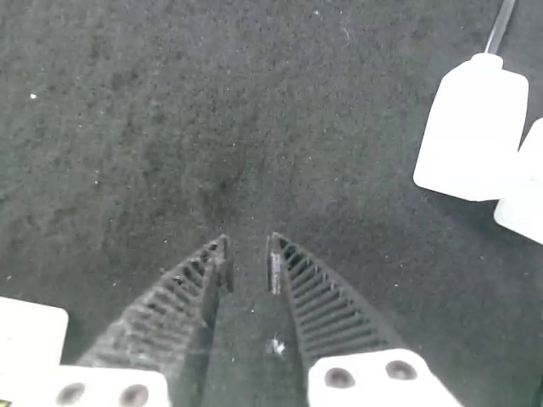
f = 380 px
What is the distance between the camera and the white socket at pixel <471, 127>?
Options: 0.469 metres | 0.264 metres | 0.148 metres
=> 0.148 metres
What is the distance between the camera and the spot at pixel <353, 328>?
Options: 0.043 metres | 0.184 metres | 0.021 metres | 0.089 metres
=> 0.089 metres
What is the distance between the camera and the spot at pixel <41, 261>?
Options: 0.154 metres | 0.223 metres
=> 0.154 metres
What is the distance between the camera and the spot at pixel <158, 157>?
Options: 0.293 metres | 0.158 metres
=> 0.158 metres
